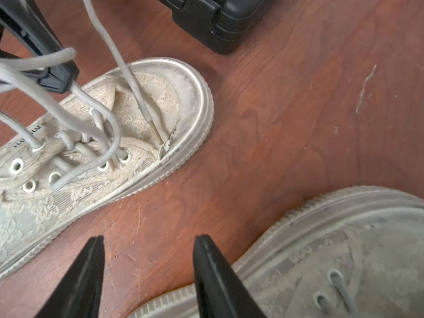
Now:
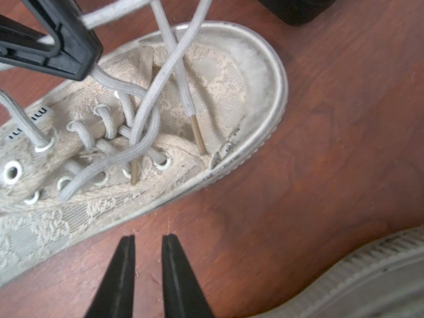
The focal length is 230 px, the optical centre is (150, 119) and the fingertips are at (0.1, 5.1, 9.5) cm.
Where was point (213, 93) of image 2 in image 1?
[160, 106]
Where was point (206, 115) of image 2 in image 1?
[156, 122]
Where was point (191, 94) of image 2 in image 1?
[147, 109]
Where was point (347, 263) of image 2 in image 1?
[272, 226]
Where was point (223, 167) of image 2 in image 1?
[169, 158]
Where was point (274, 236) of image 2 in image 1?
[220, 213]
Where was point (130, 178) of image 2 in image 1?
[102, 171]
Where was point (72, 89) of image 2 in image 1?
[58, 110]
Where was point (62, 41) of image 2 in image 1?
[49, 67]
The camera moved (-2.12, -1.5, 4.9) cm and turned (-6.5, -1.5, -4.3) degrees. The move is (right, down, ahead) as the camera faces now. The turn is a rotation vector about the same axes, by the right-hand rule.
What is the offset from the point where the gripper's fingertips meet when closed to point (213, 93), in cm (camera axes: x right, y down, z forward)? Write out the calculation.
In image 1: (160, 106)
Lens distortion: small
Without the rotation = (160, 106) rotated by (6.5, 1.5, 4.3) degrees = (168, 81)
Shift in x = 168 - 213 = -45 px
Pixels from centre = 168 - 150 = 18 px
Depth = (focal length × move right - pixels from centre × move ahead) / shift = (230 × (-2.12) - 18 × 4.9) / (-45) = (-487.6 - 88.2) / (-45) = -575.8 / (-45) = 12.8 cm
Right of the camera = (x - centre x) × depth / focal length = (213 - 150) × 12.8 / 230 = 3.5 cm
Down from the camera = (y - centre y) × depth / focal length = (93 - 119) × 12.8 / 230 = -1.4 cm
From the fingertips = (right, down, depth) - fingertips = (3.5, -1.4, 12.8) - (0.1, 5.1, 9.5) = (3.4, -6.5, 3.3) cm
Would the fingertips close on that exact spot? no
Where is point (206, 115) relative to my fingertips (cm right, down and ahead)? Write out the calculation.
In image 1: (156, 122)
Lens distortion: small
Without the rotation = (156, 122) rotated by (6.5, 1.5, 4.3) degrees = (163, 97)
Shift in x = 163 - 206 = -43 px
Pixels from centre = 163 - 150 = 13 px
Depth = (focal length × move right - pixels from centre × move ahead) / shift = (230 × (-2.12) - 13 × 4.9) / (-43) = (-487.6 - 63.7) / (-43) = -551.3 / (-43) = 12.8 cm
Right of the camera = (x - centre x) × depth / focal length = (206 - 150) × 12.8 / 230 = 3.1 cm
Down from the camera = (y - centre y) × depth / focal length = (115 - 119) × 12.8 / 230 = -0.2 cm
From the fingertips = (right, down, depth) - fingertips = (3.1, -0.2, 12.8) - (0.1, 5.1, 9.5) = (3.0, -5.3, 3.3) cm
Would the fingertips close on that exact spot? no
